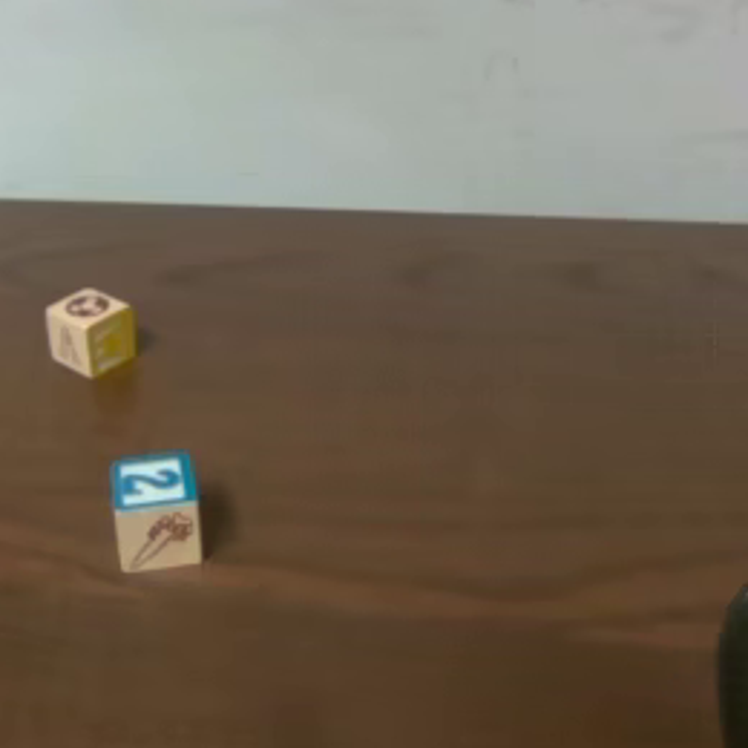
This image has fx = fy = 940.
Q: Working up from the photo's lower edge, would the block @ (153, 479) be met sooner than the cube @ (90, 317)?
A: yes
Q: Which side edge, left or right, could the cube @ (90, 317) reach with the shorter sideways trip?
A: left
